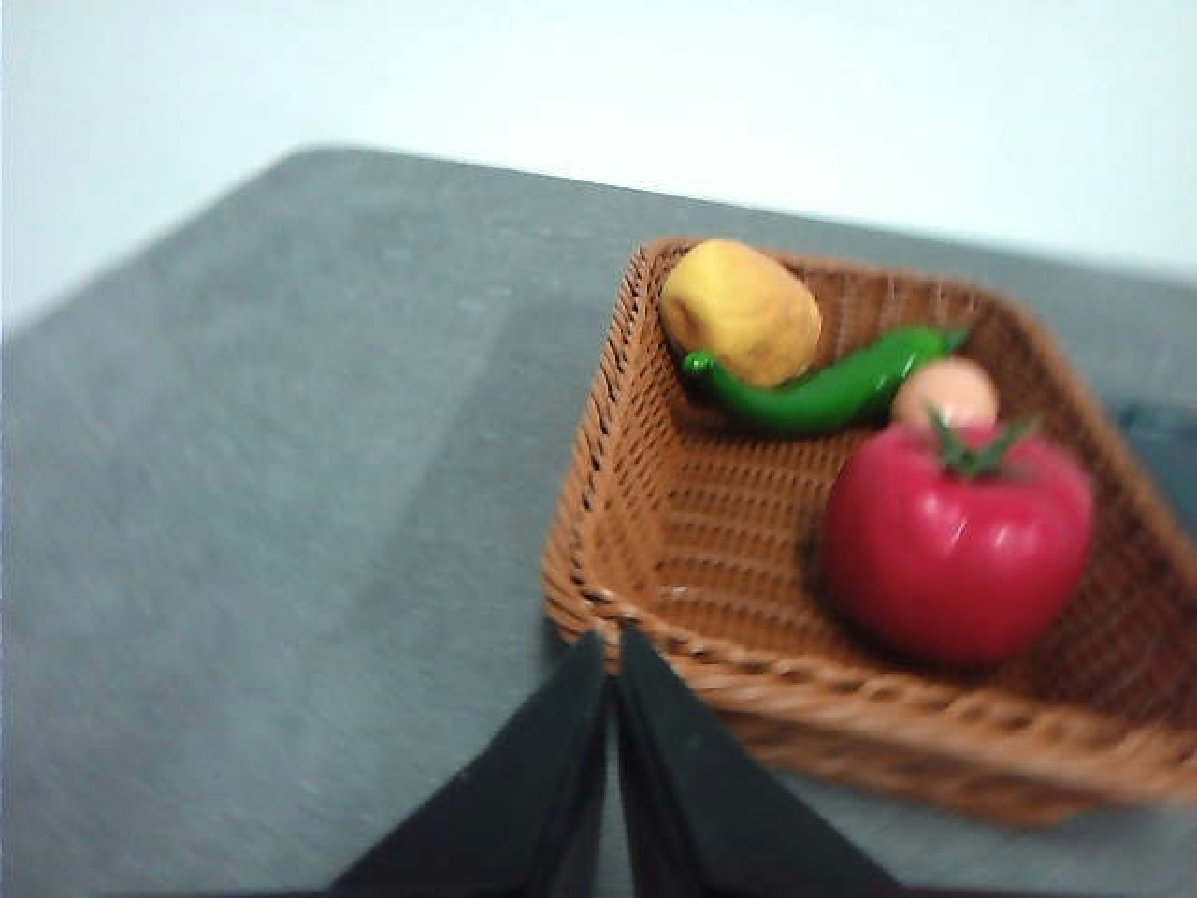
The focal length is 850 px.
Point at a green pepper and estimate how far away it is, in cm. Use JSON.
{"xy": [833, 386], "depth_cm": 38.3}
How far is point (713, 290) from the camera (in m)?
0.350
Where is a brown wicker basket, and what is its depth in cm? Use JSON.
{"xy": [648, 515], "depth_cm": 30.5}
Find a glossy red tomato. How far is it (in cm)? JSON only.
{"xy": [956, 541], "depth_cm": 24.3}
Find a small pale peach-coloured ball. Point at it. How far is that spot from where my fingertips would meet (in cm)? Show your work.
Where the fingertips would meet: at (619, 654), depth ≈ 12.3 cm
Small pale peach-coloured ball: at (945, 390), depth ≈ 36.7 cm
Ahead = object depth − fingertip depth = 36.7 − 12.3 = 24.4 cm
Right of the fingertips ≈ 14.2 cm
Down from the fingertips ≈ -5.6 cm
Distance = √(ahead² + right² + down²) = √(24.4² + 14.2² + (-5.6)²) = 28.8 cm
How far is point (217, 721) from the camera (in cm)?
23.7
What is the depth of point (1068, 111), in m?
0.658
